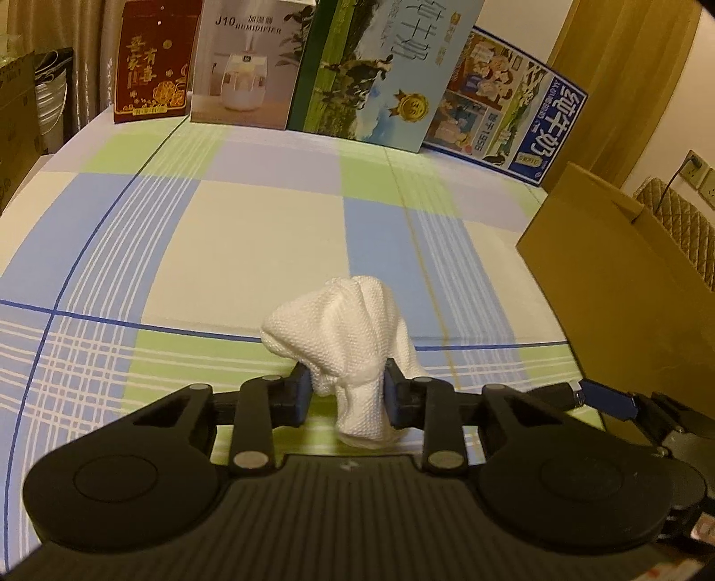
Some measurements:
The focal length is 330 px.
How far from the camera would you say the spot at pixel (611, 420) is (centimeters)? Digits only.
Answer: 21.5
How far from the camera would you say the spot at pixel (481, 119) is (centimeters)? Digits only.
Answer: 47.2
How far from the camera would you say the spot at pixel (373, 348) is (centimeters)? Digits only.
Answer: 13.8
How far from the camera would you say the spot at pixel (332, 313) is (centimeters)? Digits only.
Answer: 14.2
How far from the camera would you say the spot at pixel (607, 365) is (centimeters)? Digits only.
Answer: 23.1
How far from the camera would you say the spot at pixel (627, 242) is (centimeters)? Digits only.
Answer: 21.7
